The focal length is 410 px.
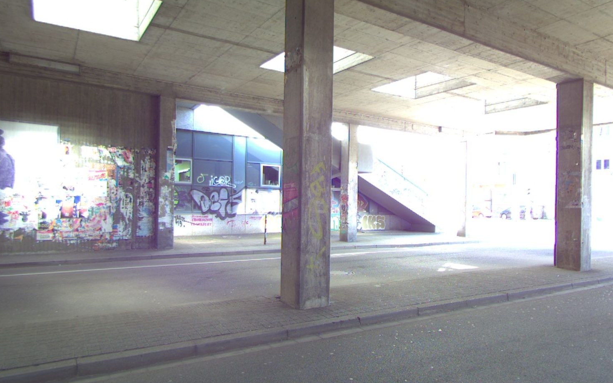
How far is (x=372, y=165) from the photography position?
18.9 m

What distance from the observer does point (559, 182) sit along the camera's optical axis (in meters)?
9.34

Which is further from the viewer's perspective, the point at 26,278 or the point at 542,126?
the point at 542,126

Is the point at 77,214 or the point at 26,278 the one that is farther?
the point at 77,214

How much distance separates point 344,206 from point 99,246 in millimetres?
8593

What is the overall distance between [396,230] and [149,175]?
1195cm

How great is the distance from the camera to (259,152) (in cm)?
1797

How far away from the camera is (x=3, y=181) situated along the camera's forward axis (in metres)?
10.3

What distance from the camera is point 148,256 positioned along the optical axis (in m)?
10.9

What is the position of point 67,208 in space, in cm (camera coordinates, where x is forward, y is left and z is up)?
(1107, 651, -44)

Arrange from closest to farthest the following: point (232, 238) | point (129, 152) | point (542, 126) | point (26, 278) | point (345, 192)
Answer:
point (26, 278) < point (129, 152) < point (232, 238) < point (345, 192) < point (542, 126)

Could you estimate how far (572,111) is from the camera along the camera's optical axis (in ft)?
30.0

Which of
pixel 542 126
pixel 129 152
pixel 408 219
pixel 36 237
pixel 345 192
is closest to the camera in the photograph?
pixel 36 237

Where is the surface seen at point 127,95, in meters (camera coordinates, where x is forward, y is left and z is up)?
(11.91, 5.20, 2.68)

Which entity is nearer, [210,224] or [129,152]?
[129,152]

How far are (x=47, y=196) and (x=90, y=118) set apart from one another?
7.69 ft

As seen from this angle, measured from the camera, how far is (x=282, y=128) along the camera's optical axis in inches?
217

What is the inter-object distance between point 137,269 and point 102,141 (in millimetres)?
4799

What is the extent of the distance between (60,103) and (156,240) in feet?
14.4

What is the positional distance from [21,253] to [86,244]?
1.54 m

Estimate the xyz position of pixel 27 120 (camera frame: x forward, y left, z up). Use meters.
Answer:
(10.61, 7.25, 1.78)

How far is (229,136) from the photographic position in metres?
17.3

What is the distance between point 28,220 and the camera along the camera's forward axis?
10588 millimetres
